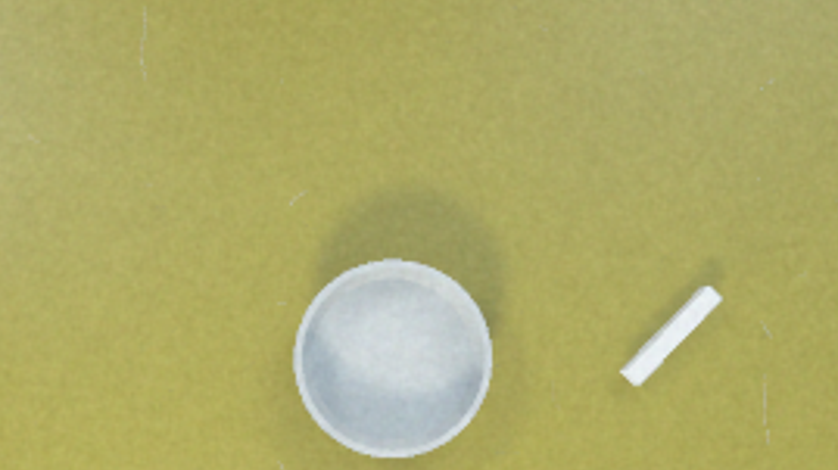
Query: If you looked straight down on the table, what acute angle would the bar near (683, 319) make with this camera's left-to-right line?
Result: 44 degrees
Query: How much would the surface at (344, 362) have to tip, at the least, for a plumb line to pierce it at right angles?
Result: 0 degrees
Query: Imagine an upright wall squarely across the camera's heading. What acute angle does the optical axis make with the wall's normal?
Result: 79 degrees
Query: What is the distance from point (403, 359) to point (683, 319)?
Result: 15 cm
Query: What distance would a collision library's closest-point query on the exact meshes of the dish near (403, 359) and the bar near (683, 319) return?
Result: 8 cm
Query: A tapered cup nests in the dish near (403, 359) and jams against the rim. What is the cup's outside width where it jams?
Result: 9 cm
